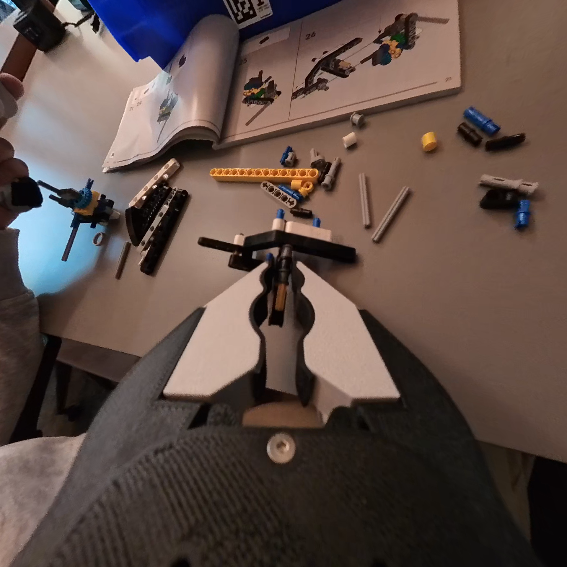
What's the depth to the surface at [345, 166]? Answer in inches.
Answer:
From the viewpoint of this photo, the surface at [345, 166] is 6.8 inches away.
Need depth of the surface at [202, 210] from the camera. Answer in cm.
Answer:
The surface at [202, 210] sits 21.9 centimeters from the camera.
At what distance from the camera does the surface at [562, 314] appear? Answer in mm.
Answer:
The range from the camera to the surface at [562, 314] is 111 millimeters.
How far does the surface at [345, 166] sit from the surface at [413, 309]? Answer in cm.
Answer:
A straight line from the surface at [413, 309] to the surface at [345, 166] would be 11.1 centimeters long.
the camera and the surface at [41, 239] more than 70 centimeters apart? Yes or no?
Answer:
no
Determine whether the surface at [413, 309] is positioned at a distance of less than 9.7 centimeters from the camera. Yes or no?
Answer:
no
